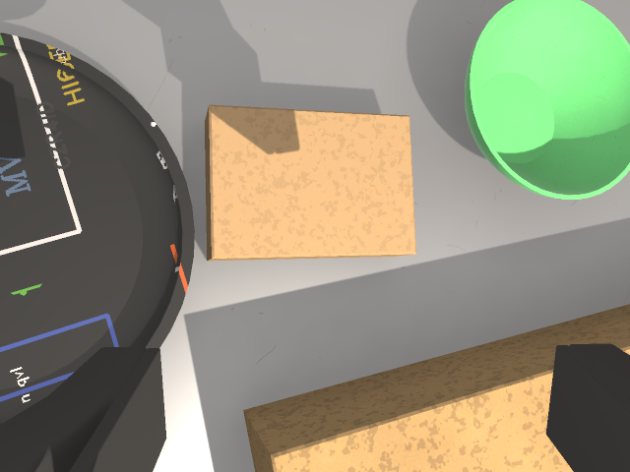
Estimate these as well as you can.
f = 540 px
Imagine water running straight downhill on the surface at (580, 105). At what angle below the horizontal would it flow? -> 52 degrees
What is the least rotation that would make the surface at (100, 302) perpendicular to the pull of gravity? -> 0 degrees
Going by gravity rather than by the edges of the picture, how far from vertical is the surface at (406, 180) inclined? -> 90 degrees
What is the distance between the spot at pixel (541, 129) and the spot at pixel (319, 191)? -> 12 centimeters
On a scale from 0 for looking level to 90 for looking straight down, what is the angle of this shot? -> 74 degrees
